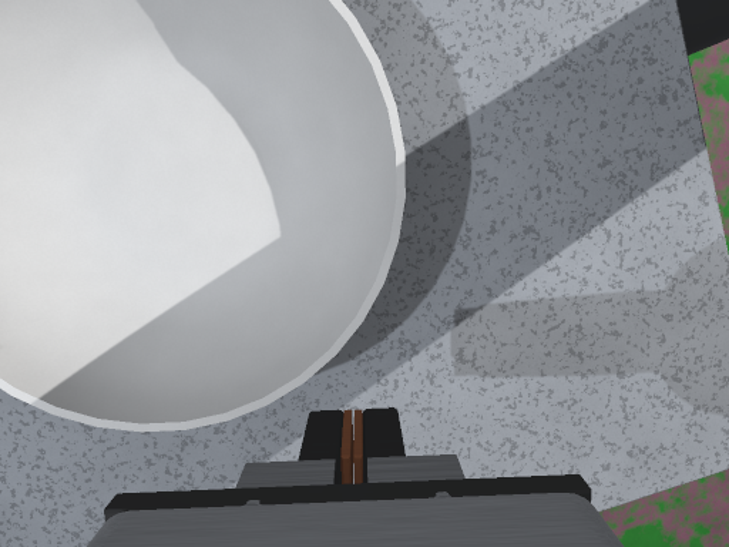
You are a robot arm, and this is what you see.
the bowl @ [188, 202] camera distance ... 0.20 m
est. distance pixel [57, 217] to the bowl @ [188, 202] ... 0.05 m
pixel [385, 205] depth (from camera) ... 0.17 m
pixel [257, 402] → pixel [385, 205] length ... 0.08 m
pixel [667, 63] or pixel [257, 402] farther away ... pixel [667, 63]
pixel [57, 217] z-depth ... 0.20 m
